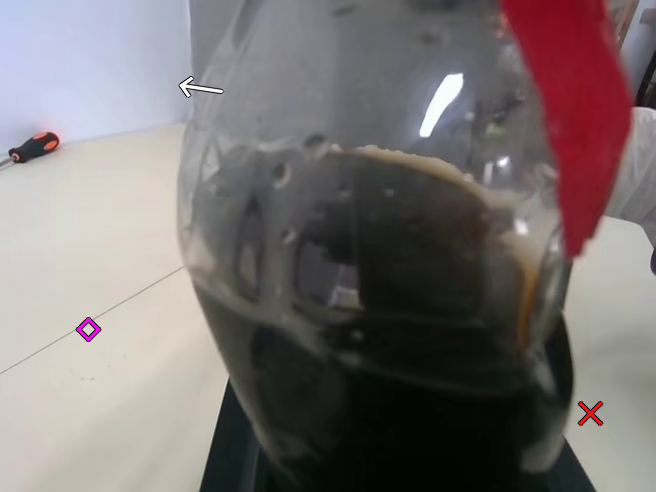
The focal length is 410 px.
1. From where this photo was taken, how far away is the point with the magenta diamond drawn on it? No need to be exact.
27 cm
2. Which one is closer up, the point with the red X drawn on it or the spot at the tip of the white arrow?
the point with the red X drawn on it
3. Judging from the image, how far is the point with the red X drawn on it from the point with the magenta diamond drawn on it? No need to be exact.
33 cm
